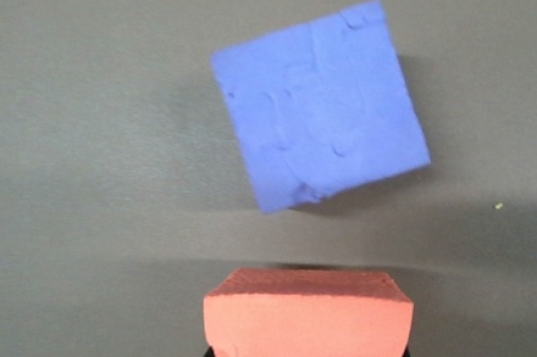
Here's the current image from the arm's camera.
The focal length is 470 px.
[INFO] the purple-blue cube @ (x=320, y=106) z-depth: 0.160m
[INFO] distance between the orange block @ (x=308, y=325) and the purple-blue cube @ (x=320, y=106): 0.072m
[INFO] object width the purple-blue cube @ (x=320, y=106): 0.059m
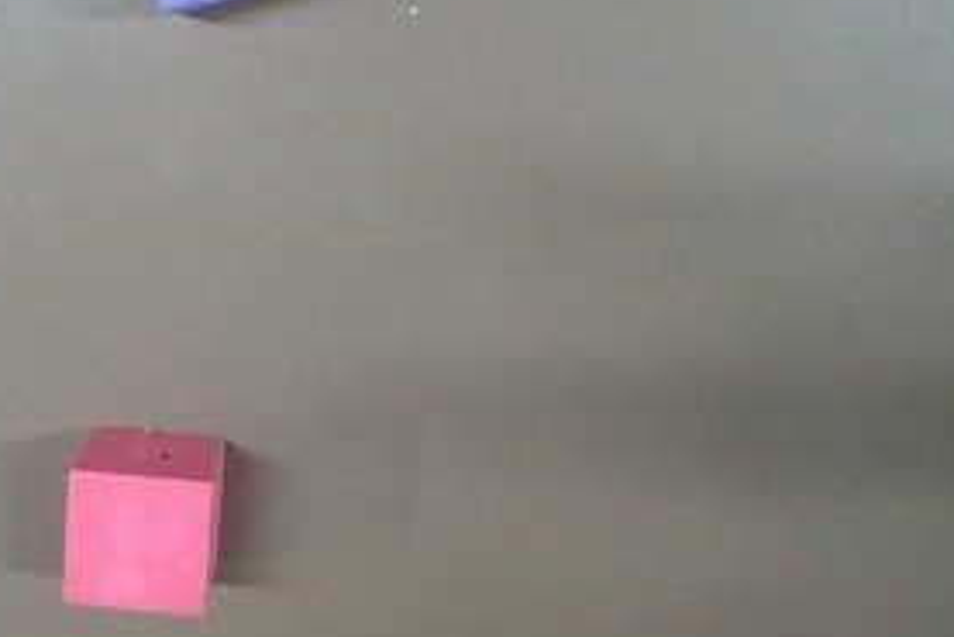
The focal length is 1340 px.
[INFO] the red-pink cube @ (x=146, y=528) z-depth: 0.546m
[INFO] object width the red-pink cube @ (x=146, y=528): 0.063m
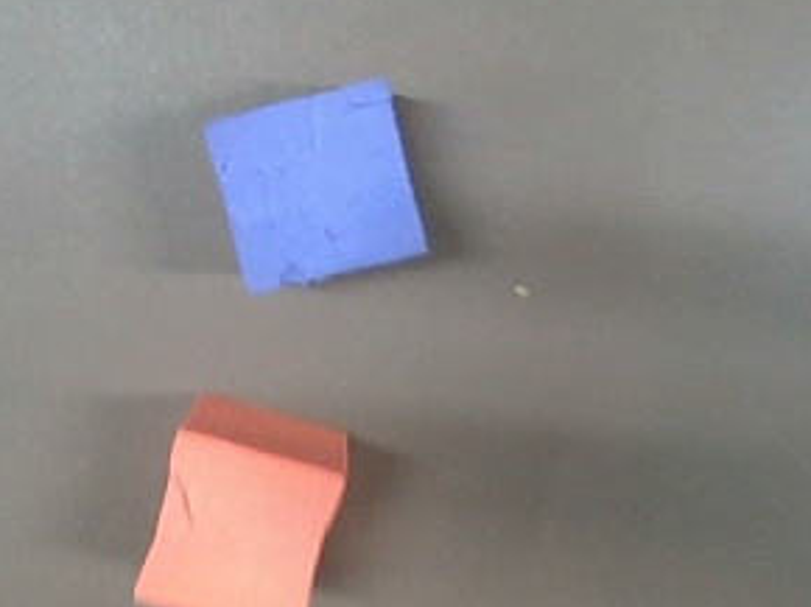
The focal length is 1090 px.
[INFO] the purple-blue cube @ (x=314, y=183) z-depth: 0.353m
